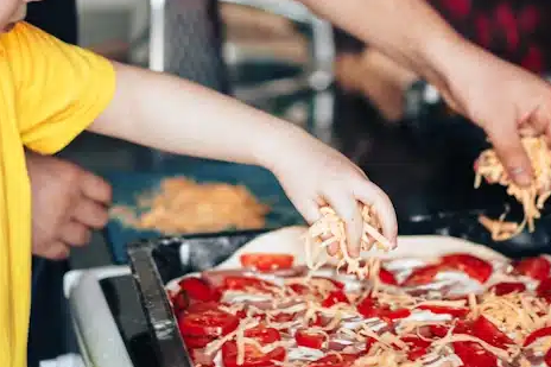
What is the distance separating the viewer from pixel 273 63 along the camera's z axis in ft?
9.27

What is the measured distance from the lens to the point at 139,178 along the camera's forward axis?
1885 millimetres

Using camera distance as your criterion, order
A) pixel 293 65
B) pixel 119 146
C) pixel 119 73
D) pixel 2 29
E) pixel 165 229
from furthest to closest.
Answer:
1. pixel 293 65
2. pixel 119 146
3. pixel 165 229
4. pixel 119 73
5. pixel 2 29

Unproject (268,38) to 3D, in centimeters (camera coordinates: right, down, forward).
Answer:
(-2, -42, 306)

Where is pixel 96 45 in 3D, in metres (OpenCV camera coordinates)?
(-0.52, -0.40, 3.10)

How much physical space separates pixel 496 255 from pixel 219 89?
2.64 ft

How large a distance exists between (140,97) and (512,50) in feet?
3.36

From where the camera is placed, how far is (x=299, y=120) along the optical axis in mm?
2458

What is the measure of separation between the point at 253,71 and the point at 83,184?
1382 millimetres

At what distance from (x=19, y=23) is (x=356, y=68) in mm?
1496

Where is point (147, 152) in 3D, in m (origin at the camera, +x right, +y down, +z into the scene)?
(-0.24, -0.06, 2.04)

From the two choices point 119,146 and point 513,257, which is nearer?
point 513,257

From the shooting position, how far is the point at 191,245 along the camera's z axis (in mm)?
1287

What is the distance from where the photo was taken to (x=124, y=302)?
1.25 meters

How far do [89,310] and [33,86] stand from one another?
263 mm

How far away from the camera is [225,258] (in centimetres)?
131

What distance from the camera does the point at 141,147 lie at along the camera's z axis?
2.09 m

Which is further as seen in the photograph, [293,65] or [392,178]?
[293,65]

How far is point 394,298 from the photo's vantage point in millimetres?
1204

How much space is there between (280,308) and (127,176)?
0.77 metres

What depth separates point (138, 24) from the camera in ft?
8.33

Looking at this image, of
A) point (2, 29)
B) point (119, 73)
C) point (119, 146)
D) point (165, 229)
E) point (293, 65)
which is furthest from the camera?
point (293, 65)

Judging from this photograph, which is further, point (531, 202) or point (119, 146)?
point (119, 146)
